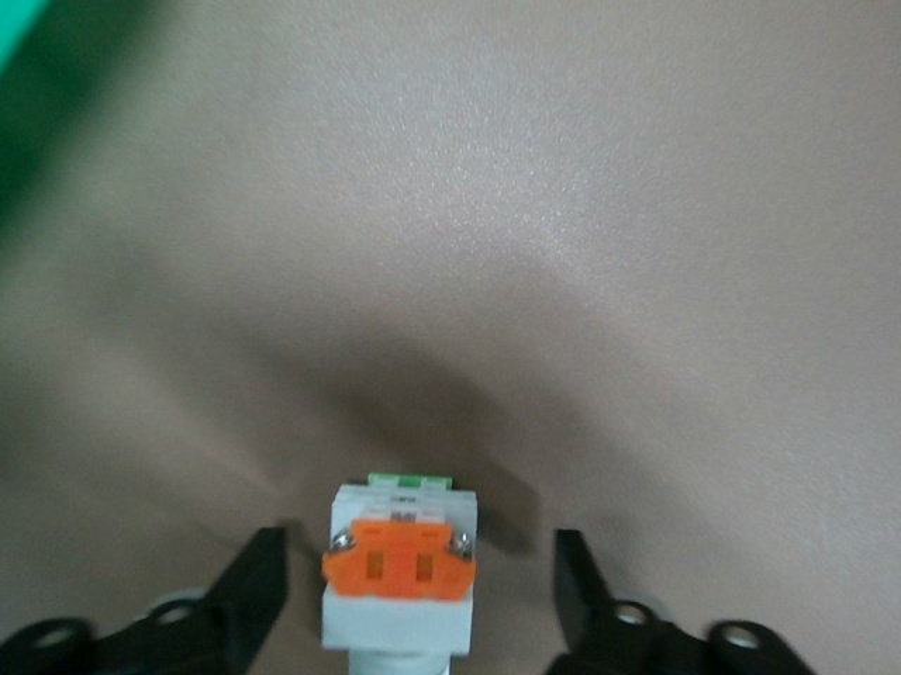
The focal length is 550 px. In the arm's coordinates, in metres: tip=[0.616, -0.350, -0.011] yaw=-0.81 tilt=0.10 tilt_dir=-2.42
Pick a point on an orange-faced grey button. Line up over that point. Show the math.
Orange-faced grey button: at (399, 571)
Where the gripper would land: (420, 549)
Gap right in the image ≈ -0.004 m
Gap up in the image ≈ 0.009 m, ignoring height (the point only appears below the landing spot because of the viewpoint)
Image right, in the arm's axes = (cos(yaw), sin(yaw)) = (cos(-0.81), sin(-0.81)) = (0.689, -0.724)
Image up, in the arm's axes = (-sin(yaw), cos(yaw)) = (0.724, 0.689)
Move = gap right * image right + gap up * image up = -0.004 * (0.689, -0.724) + 0.009 * (0.724, 0.689) = (0.004, 0.009) m
Goal = tip + move = (0.616, -0.350) + (0.004, 0.009) = (0.620, -0.341) m
Length of the move = sqrt(0.004^2 + 0.009^2) = 0.010 m
Lined up to begin with (within 0.02 m)? 0.010 < 0.02, so yes
